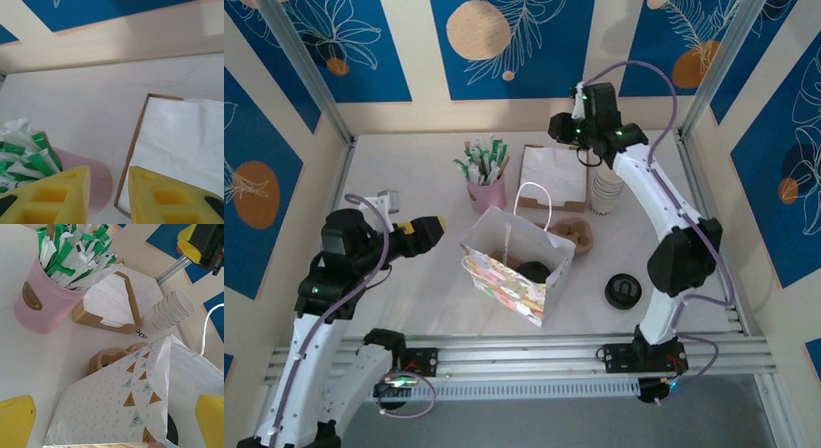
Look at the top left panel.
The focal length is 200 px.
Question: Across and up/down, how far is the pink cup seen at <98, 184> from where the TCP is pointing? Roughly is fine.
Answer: Left 1 inch / down 8 inches.

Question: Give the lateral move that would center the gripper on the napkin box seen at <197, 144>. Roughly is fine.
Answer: Right 5 inches.

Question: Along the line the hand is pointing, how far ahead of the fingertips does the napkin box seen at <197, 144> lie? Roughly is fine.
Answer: Approx. 7 inches.

